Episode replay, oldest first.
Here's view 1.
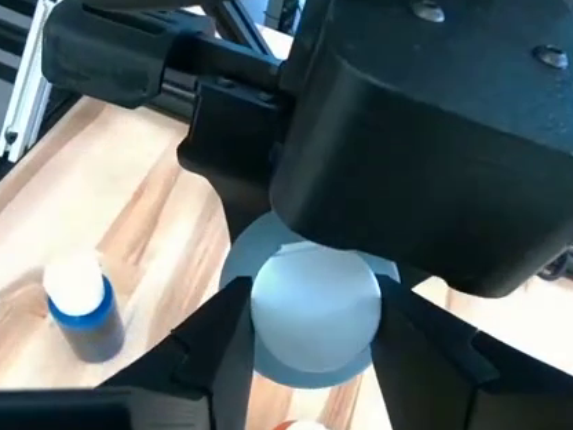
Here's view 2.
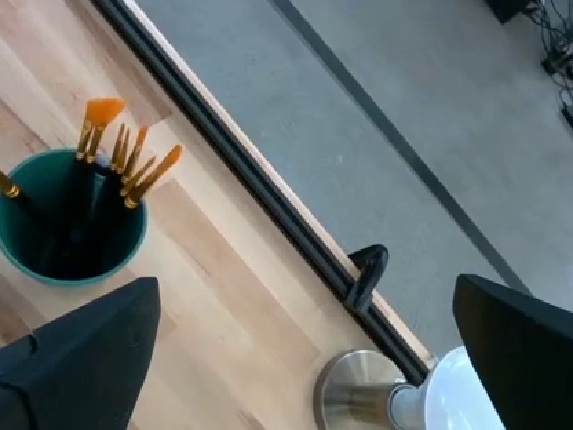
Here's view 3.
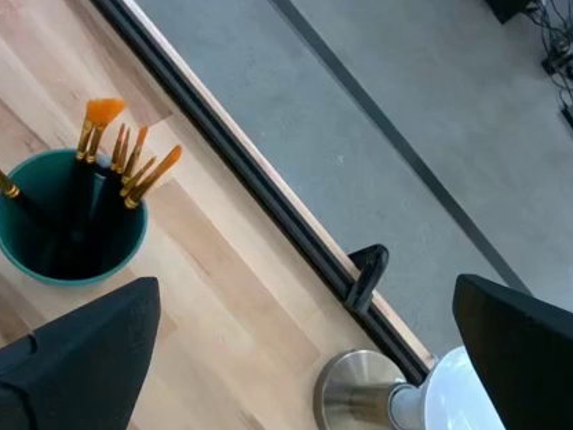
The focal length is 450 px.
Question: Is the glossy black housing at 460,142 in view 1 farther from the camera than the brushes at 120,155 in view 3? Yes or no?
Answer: no

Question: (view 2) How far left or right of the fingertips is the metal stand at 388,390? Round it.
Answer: right 8 centimetres

